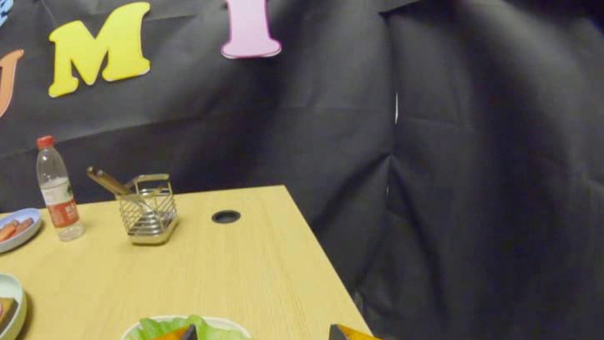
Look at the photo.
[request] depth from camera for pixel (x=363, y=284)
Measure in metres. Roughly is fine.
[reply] That's 0.97 metres.
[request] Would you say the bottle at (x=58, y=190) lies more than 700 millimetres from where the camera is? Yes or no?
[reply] No.
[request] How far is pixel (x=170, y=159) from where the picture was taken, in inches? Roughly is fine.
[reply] Close to 28 inches.
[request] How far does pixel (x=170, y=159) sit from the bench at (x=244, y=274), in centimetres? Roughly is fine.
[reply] It's about 53 centimetres.
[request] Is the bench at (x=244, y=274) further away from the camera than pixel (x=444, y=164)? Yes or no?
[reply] No.
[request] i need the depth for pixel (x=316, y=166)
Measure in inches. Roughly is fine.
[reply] 33 inches or so.
